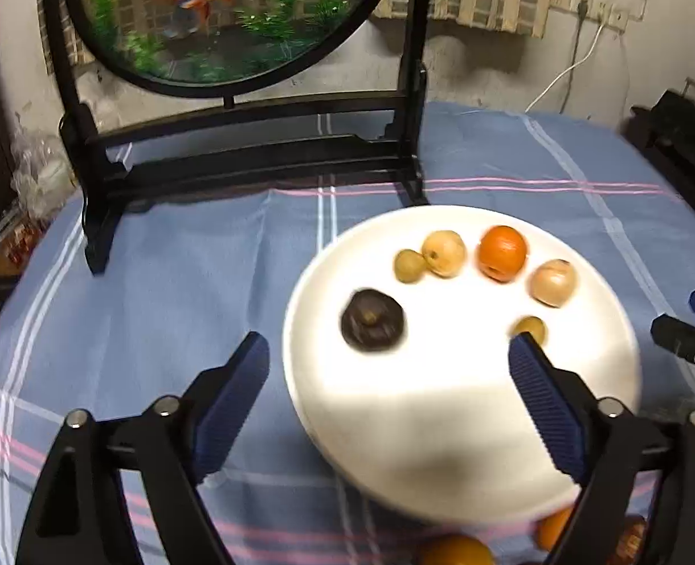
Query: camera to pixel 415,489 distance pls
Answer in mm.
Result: 173 millimetres
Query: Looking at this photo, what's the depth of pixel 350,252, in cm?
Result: 27.4 centimetres
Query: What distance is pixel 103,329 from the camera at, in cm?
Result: 25.1 centimetres
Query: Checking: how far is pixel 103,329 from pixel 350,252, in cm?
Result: 22.9 centimetres
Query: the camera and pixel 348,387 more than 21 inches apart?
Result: No
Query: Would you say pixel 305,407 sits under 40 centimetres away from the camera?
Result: Yes
